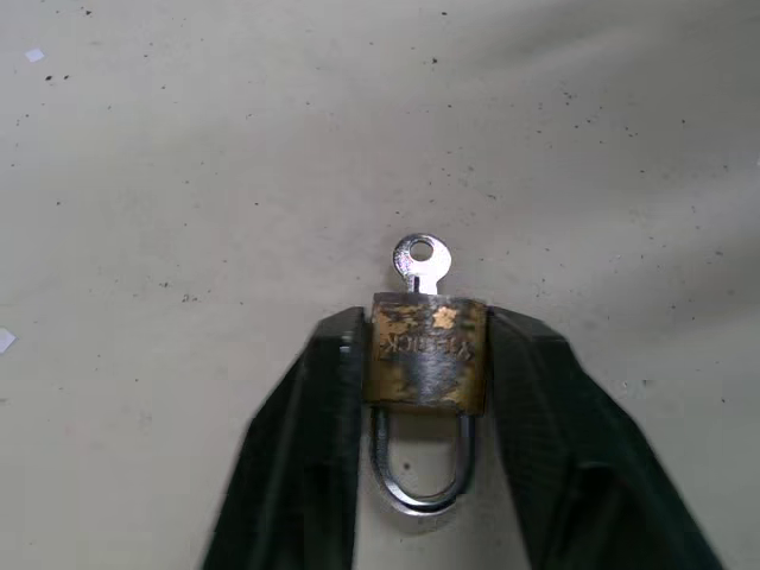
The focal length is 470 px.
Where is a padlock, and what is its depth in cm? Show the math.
Position in the image: (429, 335)
Endpoints: (416, 515), (435, 237)
Size in pixels = sqrt((435 - 416)^2 + (515 - 237)^2) = 279 px
True size ≈ 5.7 cm
Distance = focal length * true size / size in pixels = 470 * 5.7 / 279 = 9.6 cm
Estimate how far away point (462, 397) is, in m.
0.09
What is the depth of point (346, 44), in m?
0.13
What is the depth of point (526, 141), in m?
0.12
